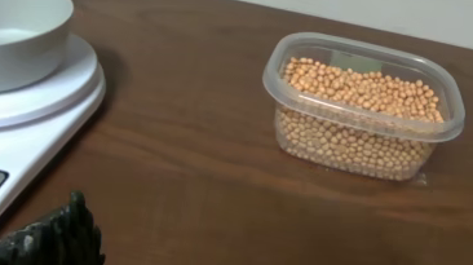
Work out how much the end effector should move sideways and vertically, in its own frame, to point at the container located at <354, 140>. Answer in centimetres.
4.4 cm right; 10.0 cm down
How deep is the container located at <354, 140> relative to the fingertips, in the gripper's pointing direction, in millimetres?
Approximately 198 mm
